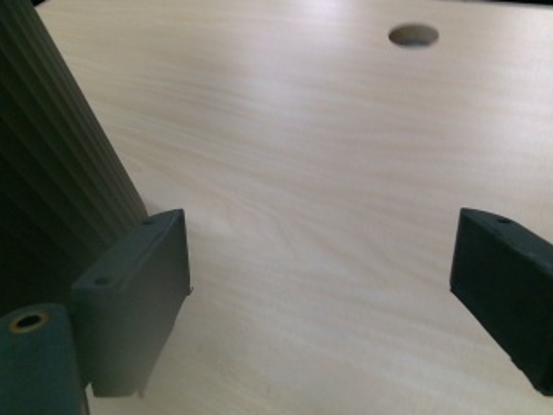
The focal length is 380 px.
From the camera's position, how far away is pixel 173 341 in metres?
0.215

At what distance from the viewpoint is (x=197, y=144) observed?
31.7cm

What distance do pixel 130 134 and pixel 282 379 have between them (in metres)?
0.250

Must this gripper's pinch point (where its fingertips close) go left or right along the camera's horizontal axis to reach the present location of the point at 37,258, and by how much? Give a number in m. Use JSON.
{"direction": "left", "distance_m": 0.101}

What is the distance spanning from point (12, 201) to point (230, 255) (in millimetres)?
130

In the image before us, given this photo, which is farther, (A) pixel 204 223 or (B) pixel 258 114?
(B) pixel 258 114

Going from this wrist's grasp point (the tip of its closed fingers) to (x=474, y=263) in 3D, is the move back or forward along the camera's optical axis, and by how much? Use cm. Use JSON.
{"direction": "back", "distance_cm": 2.2}

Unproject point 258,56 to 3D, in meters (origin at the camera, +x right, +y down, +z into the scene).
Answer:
(-0.019, -0.157, 0.390)

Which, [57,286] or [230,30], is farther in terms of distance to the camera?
[230,30]

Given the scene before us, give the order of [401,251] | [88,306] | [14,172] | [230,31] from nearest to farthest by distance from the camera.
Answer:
[88,306] → [14,172] → [401,251] → [230,31]

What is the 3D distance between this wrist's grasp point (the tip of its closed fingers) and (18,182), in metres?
0.110

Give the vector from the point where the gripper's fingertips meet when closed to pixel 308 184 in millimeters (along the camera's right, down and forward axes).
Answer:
(11, -23, 160)

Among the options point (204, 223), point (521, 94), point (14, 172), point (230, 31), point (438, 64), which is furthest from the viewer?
point (230, 31)

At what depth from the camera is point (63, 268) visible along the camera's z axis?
16.4cm

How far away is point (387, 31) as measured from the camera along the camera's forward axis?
1.262 ft

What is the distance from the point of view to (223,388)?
19.6 cm

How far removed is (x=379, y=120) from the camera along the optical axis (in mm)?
304

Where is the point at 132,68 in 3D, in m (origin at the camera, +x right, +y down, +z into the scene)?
(-0.157, -0.152, 0.411)

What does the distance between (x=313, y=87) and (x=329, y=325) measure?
0.730ft

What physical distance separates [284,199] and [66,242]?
0.465ft

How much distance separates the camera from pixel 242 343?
20.9 centimetres

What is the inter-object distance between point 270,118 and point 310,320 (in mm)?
182

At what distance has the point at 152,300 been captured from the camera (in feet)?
0.265

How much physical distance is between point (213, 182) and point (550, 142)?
24.9 cm

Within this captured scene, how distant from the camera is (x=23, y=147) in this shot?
0.125 m

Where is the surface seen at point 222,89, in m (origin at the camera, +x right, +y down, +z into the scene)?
(-0.052, -0.114, 0.362)

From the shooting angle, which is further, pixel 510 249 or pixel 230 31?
pixel 230 31
